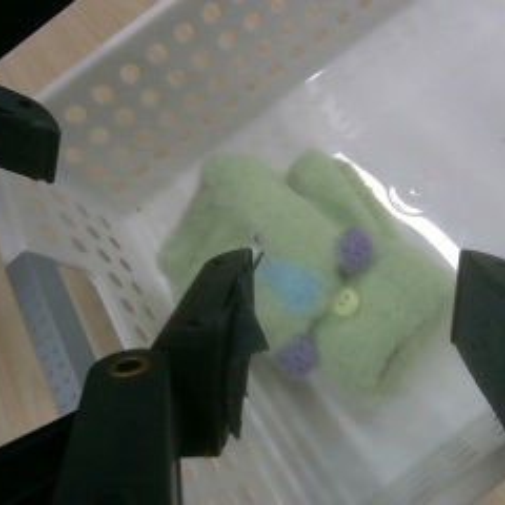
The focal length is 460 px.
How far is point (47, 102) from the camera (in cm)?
19.3
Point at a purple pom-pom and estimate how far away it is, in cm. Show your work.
Position in the image: (354, 243)
Opposite edges: (355, 230), (355, 272)
Size in the image = 272 − 230 = 42 px
Physical size ≈ 1.6 cm
Depth = focal length × physical size ÷ size in the image = 460 × 1.6 ÷ 42 = 17.5 cm
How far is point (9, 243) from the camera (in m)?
0.167
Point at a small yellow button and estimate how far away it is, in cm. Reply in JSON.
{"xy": [346, 301], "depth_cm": 17.6}
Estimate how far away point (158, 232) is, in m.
0.252
